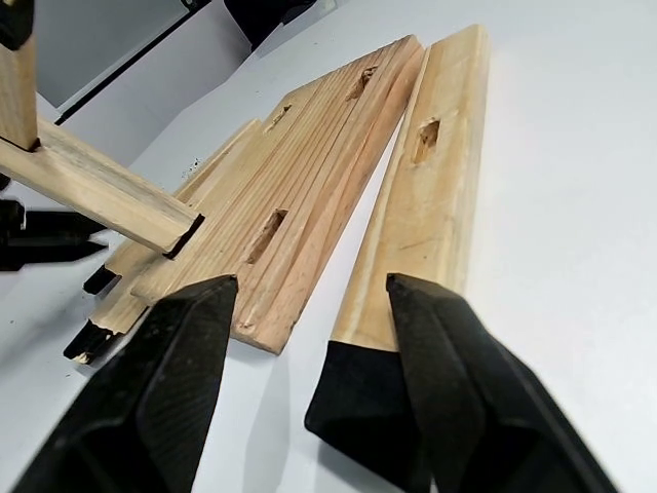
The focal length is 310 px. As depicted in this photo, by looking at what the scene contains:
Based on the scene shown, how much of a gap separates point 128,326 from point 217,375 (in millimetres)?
181

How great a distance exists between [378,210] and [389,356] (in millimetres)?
70

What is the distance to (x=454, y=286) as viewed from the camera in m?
0.105

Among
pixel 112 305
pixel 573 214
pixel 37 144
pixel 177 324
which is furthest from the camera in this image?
pixel 112 305

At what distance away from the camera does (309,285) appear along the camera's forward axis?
0.156m

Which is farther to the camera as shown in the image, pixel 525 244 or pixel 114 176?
pixel 114 176

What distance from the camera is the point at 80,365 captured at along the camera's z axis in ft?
0.749

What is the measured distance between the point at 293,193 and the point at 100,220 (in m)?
0.113

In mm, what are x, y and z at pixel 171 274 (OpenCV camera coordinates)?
(-98, 7, 202)

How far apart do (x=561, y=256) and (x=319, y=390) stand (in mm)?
92

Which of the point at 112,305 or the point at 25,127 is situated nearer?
the point at 25,127

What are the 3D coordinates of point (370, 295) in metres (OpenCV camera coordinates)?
(0.017, 0.012, 0.114)

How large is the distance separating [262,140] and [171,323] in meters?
0.238

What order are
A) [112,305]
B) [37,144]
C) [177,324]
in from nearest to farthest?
[177,324]
[37,144]
[112,305]

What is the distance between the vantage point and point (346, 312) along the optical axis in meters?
0.116

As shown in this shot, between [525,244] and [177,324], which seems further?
[525,244]

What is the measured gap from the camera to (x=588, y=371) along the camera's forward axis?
8.4 cm

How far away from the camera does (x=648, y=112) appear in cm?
11.8

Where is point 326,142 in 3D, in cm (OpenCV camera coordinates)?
(0.2, -7.7, 19.8)

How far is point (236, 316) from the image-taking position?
141 millimetres

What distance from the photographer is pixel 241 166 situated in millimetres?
256

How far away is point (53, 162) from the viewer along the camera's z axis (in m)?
0.167

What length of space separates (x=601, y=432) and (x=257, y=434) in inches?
4.24
